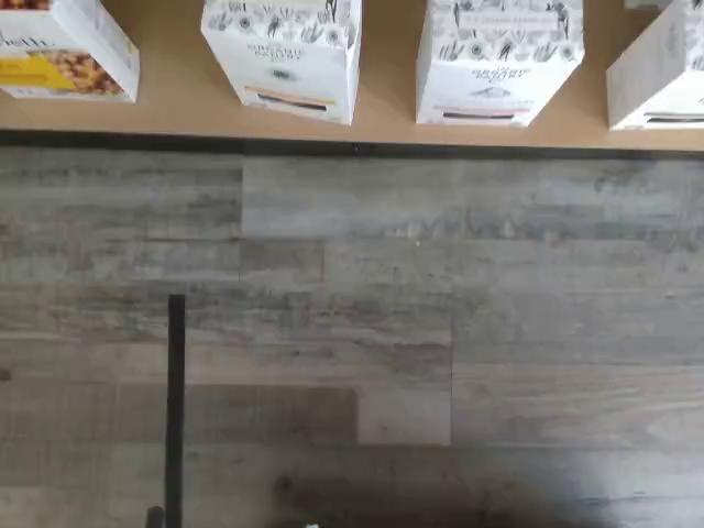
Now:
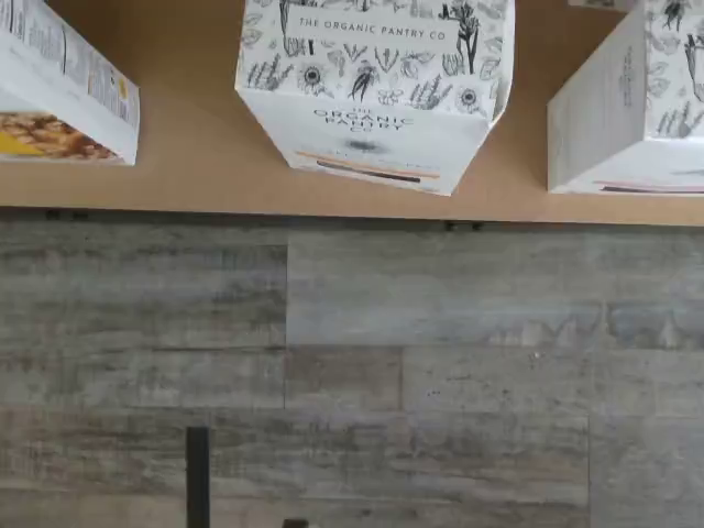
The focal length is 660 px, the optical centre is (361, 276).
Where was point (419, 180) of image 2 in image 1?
[325, 108]
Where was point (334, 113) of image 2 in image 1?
[259, 47]
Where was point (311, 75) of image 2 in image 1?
[244, 22]
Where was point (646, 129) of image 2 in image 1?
[432, 55]
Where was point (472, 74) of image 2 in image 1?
[334, 23]
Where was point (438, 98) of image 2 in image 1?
[316, 36]
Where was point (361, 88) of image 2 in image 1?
[272, 30]
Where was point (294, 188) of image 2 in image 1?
[244, 118]
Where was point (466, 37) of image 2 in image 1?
[330, 2]
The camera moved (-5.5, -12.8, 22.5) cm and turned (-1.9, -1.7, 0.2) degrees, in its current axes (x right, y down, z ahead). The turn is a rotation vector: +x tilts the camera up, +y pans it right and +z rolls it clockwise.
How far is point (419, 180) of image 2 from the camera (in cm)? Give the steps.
Match in image 1: (325, 108)
Lens distortion: small
With the camera's turn undone = (325, 108) rotated by (1.9, 1.7, -0.2) degrees = (344, 85)
Disparity in y = 85 − 180 = -95 px
Pixels from centre = 85 − 276 = -191 px
Depth = (focal length × move down − pixels from centre × move ahead) / disparity = (660 × (-12.8) − (-191) × 22.5) / (-95) = (-8448 − (-4297.5)) / (-95) = -4150.5 / (-95) = 43.7 cm
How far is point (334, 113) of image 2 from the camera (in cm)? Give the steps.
Match in image 1: (259, 47)
Lens distortion: small
With the camera's turn undone = (259, 47) rotated by (1.9, 1.7, -0.2) degrees = (277, 24)
Disparity in y = 24 − 113 = -89 px
Pixels from centre = 24 − 276 = -252 px
Depth = (focal length × move down − pixels from centre × move ahead) / disparity = (660 × (-12.8) − (-252) × 22.5) / (-89) = (-8448 − (-5670)) / (-89) = -2778 / (-89) = 31.2 cm
